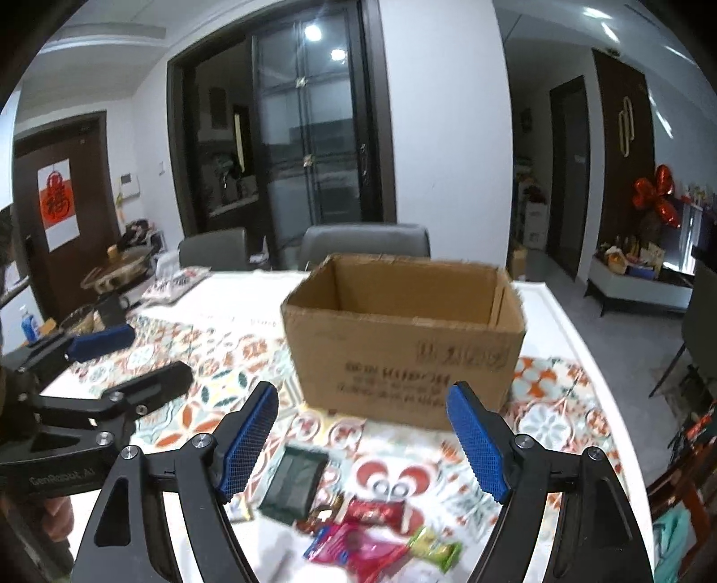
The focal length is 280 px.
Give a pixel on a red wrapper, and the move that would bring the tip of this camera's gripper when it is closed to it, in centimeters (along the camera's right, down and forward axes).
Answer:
[381, 514], offset (1.6, 14.6, 6.7)

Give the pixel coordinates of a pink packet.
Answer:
[354, 550]

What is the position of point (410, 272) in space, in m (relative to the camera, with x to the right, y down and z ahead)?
(0.063, -0.047, 0.354)

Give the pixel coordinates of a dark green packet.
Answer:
[296, 482]

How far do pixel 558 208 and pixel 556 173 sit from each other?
43.2 cm

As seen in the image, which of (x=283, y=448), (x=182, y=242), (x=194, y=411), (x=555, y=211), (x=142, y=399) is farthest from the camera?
(x=555, y=211)

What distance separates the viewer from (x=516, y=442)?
71 millimetres

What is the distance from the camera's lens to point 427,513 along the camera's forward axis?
20.6 cm

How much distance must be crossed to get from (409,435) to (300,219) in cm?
155.1

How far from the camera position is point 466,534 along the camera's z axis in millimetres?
179

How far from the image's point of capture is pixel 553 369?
34.7 centimetres

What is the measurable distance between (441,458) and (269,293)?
541mm

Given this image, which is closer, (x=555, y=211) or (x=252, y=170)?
(x=555, y=211)

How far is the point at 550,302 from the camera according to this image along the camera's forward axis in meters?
0.517

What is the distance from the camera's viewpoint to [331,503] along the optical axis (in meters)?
0.222

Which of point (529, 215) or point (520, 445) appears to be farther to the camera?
point (529, 215)

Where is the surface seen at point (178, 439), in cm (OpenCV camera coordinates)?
(-25.1, 17.7, 28.4)

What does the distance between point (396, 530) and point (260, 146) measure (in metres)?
1.811

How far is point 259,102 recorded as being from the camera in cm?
124.0

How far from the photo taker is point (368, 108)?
1.160 meters

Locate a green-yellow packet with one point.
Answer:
(435,550)
